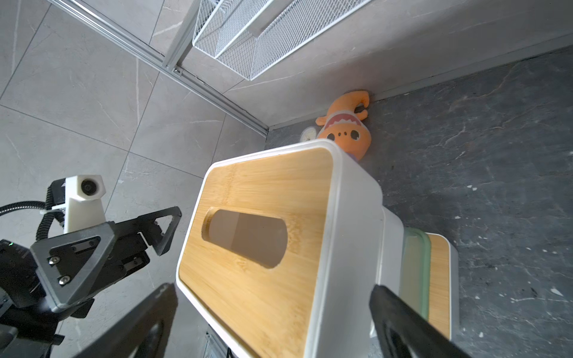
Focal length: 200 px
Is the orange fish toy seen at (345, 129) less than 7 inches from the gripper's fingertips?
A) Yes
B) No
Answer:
B
